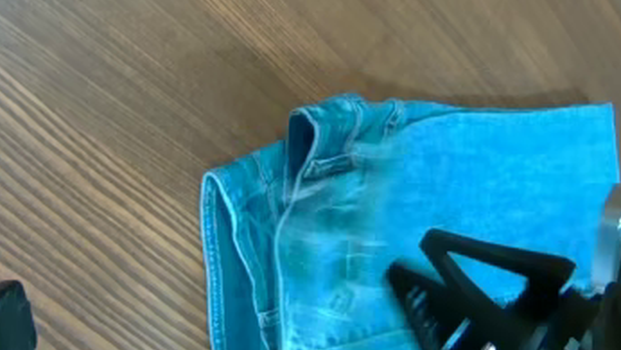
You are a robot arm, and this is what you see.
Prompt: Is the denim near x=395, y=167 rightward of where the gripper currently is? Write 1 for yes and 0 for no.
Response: 1

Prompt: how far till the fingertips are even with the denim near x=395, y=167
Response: 13.1 in.

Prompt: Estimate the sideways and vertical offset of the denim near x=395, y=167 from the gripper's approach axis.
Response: Right: 2.4 in, down: 7.1 in.

